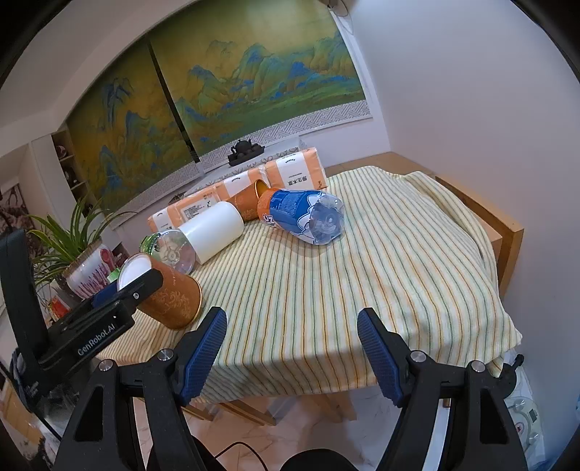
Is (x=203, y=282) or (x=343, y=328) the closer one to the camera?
(x=343, y=328)

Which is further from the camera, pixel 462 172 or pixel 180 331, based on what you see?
pixel 462 172

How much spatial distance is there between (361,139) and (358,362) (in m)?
1.811

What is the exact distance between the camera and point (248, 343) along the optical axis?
192 mm

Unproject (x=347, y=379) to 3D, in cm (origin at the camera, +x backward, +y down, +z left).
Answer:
(-18.0, 12.1, -5.3)

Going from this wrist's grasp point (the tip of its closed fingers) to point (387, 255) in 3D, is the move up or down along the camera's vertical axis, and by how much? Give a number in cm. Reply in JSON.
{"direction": "up", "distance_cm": 3.1}

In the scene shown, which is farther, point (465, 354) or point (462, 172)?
point (462, 172)

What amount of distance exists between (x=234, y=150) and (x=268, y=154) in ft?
0.930

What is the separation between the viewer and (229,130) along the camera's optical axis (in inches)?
62.19

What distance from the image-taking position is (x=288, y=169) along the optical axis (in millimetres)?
424

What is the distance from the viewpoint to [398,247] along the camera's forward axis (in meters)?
0.223

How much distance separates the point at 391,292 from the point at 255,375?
14.6 centimetres

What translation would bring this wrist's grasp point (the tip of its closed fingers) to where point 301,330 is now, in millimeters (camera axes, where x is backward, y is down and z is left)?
(-56, 33, -8)

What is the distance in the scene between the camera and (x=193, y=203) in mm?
465

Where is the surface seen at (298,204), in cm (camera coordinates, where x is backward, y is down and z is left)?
(-25.8, -5.4, -0.8)

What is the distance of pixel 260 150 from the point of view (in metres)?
1.295

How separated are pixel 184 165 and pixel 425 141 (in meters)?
1.859

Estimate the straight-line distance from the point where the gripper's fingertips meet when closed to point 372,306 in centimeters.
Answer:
8.6

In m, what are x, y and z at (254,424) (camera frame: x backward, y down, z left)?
(-0.720, 0.731, 0.156)

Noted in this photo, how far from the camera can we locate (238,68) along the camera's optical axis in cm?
127.2

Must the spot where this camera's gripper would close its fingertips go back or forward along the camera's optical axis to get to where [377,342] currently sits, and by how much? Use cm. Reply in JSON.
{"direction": "back", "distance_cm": 5.0}

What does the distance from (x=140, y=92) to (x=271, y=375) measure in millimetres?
2312

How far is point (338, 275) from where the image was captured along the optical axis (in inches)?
8.94

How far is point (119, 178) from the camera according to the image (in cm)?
173.7

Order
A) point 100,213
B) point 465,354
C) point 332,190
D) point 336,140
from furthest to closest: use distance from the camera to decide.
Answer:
point 100,213 > point 336,140 > point 332,190 > point 465,354

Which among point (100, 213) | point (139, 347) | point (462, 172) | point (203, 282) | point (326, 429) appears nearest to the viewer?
point (139, 347)

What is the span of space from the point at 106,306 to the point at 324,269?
213 millimetres
